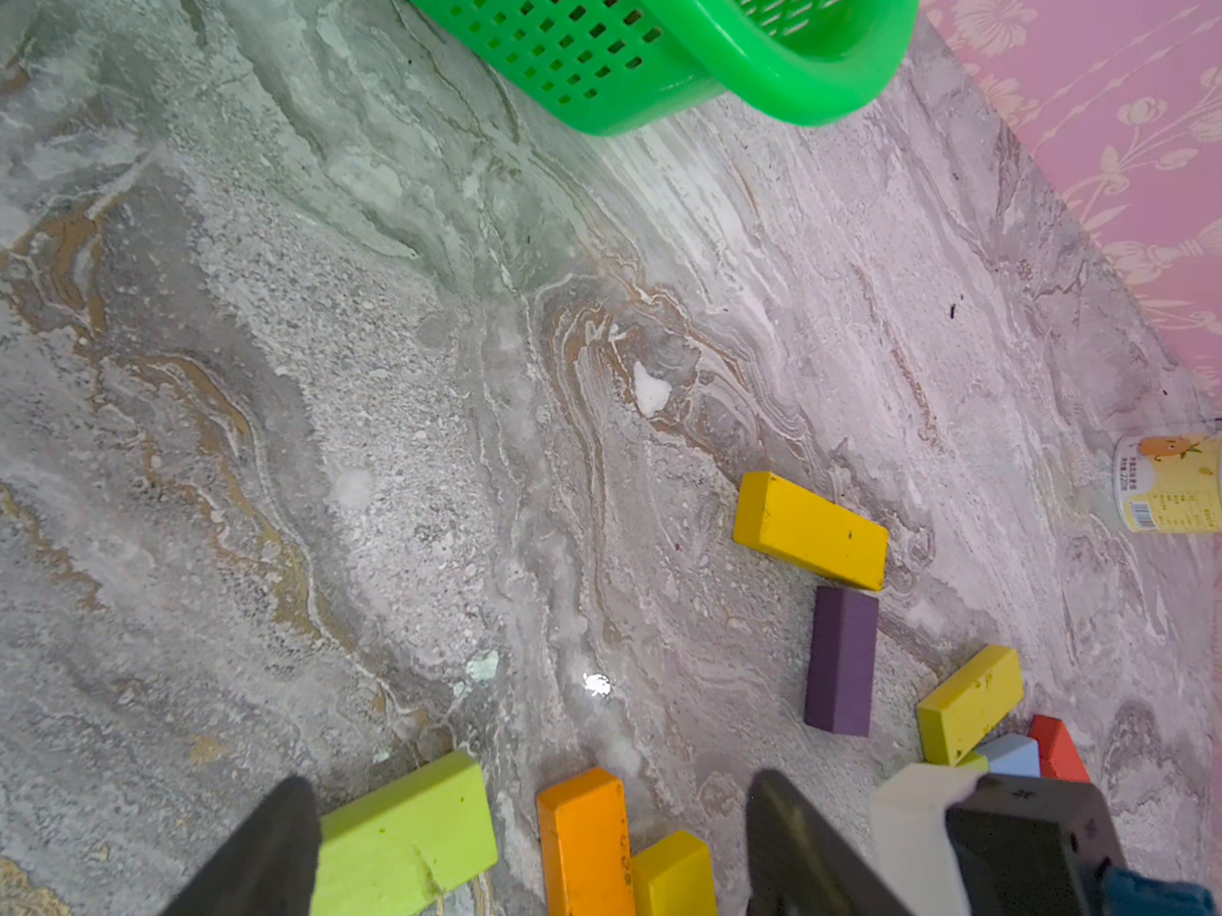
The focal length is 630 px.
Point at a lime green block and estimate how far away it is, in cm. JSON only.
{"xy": [400, 851], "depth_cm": 17.6}
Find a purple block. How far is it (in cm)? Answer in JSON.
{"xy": [844, 663], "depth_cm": 28.4}
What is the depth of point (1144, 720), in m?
0.500
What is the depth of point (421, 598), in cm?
19.9
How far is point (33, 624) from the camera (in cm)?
14.9
